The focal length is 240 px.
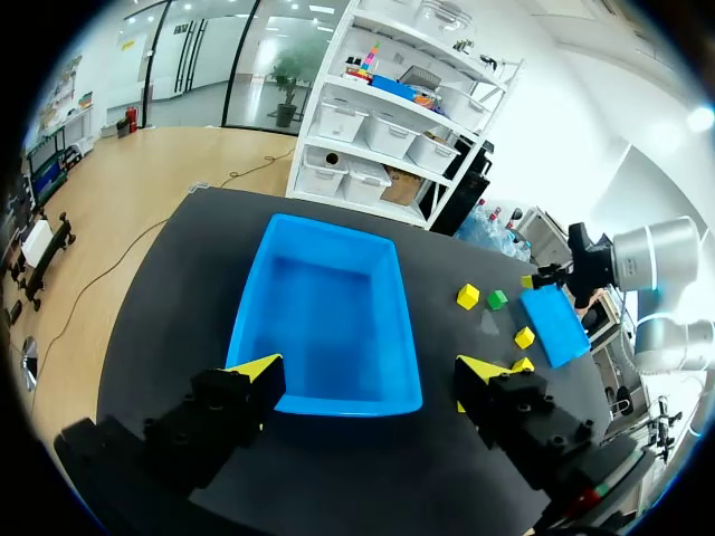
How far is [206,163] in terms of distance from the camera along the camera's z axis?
161.5 cm

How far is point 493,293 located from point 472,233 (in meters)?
1.68

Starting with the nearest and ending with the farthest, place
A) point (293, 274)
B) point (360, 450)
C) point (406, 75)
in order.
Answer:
point (360, 450) < point (293, 274) < point (406, 75)

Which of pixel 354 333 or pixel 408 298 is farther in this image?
pixel 408 298

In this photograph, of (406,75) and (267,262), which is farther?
(406,75)

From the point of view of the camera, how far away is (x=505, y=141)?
72.94 inches

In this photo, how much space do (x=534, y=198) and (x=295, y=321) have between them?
125.45 inches

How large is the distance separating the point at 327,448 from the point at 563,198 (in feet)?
12.28

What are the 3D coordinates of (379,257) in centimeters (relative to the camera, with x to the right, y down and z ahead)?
(1.5, -2.3, 33.9)

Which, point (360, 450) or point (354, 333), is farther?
point (354, 333)

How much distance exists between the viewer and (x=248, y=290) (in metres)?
0.20

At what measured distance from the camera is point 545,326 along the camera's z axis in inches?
17.07

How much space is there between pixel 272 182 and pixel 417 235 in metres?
1.66

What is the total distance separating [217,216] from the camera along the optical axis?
332mm

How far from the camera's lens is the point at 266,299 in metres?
0.27

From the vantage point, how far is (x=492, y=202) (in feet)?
7.38

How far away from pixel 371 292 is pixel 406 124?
5.425ft

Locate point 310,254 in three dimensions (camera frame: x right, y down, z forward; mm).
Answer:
(-83, -27, 327)

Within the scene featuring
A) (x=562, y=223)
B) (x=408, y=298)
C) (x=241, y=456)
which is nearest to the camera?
(x=241, y=456)

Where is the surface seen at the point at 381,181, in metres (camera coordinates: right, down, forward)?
(0.089, -0.633, 1.540)

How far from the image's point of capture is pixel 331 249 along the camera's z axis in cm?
32.5

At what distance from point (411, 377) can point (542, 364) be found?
0.41 m

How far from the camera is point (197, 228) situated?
299 millimetres
